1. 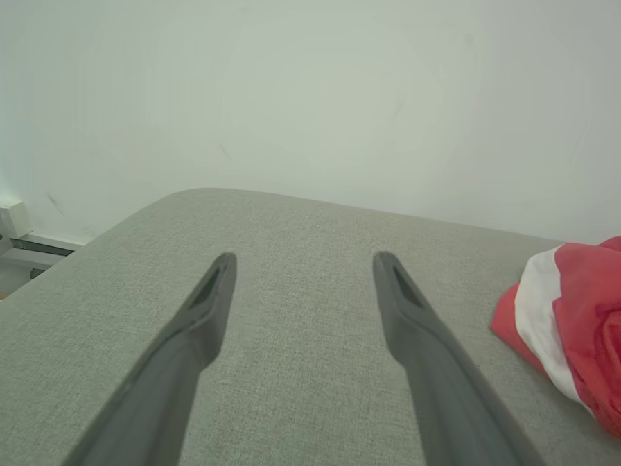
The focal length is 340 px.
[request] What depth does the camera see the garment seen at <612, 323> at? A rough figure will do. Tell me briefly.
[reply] The garment seen at <612, 323> sits 9 inches from the camera.
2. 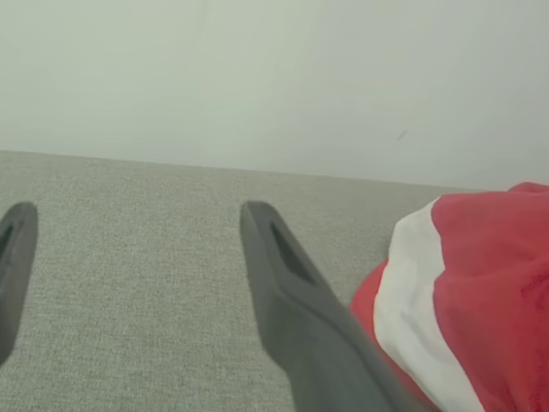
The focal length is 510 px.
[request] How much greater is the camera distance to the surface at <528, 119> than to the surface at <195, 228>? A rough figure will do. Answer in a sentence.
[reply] The depth of the surface at <528, 119> minus the depth of the surface at <195, 228> comes out to 14 inches.
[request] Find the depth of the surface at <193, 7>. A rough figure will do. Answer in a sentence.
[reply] The estimated depth of the surface at <193, 7> from the camera is 23 inches.
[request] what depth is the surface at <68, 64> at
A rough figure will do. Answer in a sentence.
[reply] The camera is separated from the surface at <68, 64> by 22 inches.
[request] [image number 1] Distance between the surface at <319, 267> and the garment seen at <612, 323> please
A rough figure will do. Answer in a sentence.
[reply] The straight-line distance between the surface at <319, 267> and the garment seen at <612, 323> is 9 inches.
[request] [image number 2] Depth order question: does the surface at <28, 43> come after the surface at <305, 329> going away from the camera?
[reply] Yes
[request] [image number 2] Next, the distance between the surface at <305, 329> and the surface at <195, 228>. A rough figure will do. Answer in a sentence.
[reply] The surface at <305, 329> and the surface at <195, 228> are 11 inches apart.
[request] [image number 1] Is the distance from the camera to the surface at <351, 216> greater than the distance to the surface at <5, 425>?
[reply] Yes
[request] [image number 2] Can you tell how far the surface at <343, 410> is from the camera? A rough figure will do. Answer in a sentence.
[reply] The camera is separated from the surface at <343, 410> by 3 inches.
